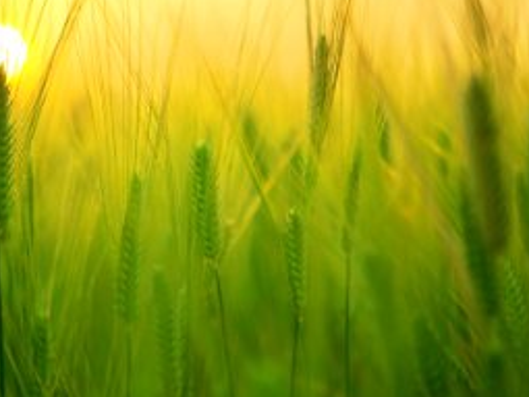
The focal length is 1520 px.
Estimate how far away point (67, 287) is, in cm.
91.5
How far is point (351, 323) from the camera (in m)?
0.934
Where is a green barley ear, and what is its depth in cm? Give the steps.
Pixel: (486, 165)
Opposite edges: (476, 77), (498, 252)
Span in the image = √((498 - 476)² + (252 - 77)²) = 176 px
Real span ≈ 8.2 cm
Depth = focal length × real span / span in the image = 1520 × 8.2 / 176 = 70.8 cm
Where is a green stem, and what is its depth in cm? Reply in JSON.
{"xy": [295, 368], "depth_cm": 85.2}
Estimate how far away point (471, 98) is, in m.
0.706
